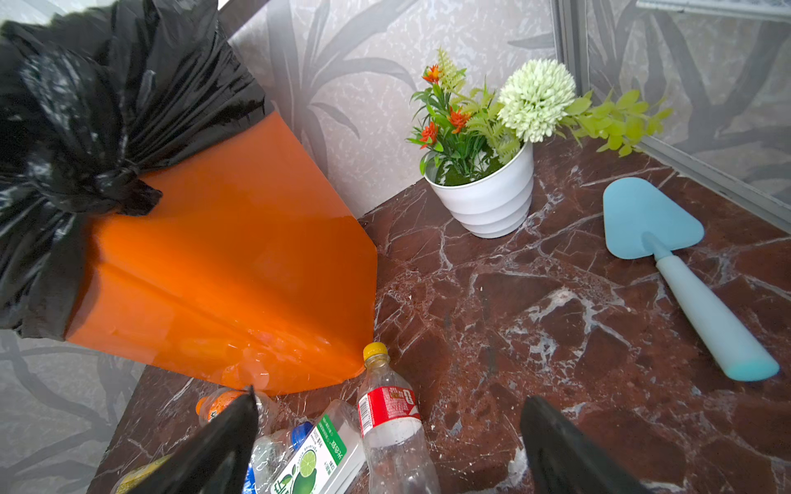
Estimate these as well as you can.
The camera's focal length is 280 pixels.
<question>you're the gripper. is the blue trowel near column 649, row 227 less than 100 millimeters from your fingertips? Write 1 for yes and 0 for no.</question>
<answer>0</answer>
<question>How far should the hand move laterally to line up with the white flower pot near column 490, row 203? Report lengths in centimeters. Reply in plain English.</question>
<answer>To be in line with the white flower pot near column 490, row 203, the fingertips should slide 12.5 centimeters right.</answer>
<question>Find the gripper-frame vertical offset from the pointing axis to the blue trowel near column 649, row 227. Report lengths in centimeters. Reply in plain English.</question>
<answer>In the end effector's frame, the vertical correction needed to align with the blue trowel near column 649, row 227 is 2.3 centimeters down.</answer>
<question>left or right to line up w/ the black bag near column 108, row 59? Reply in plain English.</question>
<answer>To bring the tool in line with the black bag near column 108, row 59, nudge it left.</answer>
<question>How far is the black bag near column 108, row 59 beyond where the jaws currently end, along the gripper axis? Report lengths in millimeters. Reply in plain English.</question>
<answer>The gripper's remaining advance to be level with the black bag near column 108, row 59 is 139 millimeters.</answer>
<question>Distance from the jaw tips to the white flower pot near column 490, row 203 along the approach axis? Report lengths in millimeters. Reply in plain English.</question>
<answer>Depth-wise, along the approach, the white flower pot near column 490, row 203 lies in front of the fingers by 246 millimeters.</answer>
